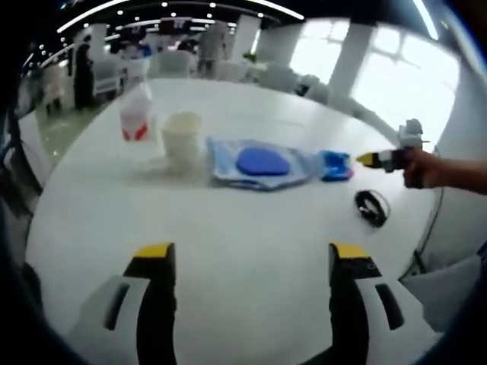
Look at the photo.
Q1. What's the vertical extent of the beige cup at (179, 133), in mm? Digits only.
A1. 79

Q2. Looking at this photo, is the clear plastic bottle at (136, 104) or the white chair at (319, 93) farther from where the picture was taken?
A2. white chair

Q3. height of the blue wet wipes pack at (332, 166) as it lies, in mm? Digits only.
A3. 45

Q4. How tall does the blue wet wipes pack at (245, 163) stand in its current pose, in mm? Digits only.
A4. 23

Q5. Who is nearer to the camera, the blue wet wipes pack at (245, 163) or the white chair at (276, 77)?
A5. blue wet wipes pack

